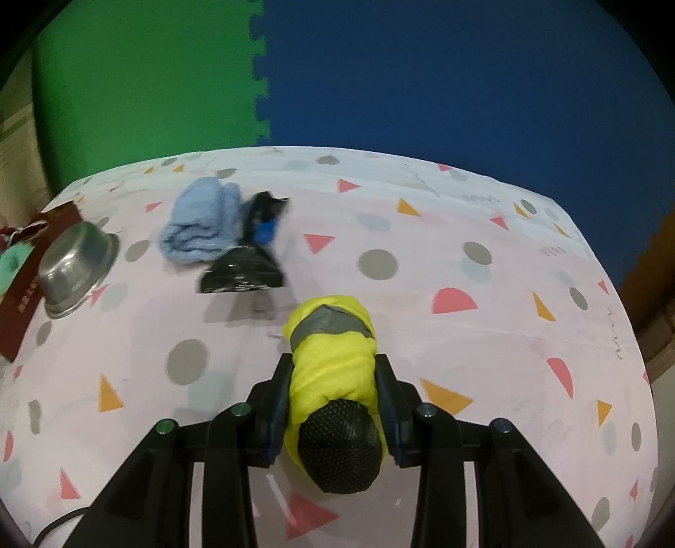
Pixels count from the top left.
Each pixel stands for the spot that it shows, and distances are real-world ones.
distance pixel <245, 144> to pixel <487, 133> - 15.6 inches.
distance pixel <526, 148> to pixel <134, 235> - 22.3 inches.
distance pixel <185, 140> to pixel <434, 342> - 19.7 inches.
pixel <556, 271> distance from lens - 8.2 inches.
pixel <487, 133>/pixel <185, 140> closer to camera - Pixel <487, 133>.
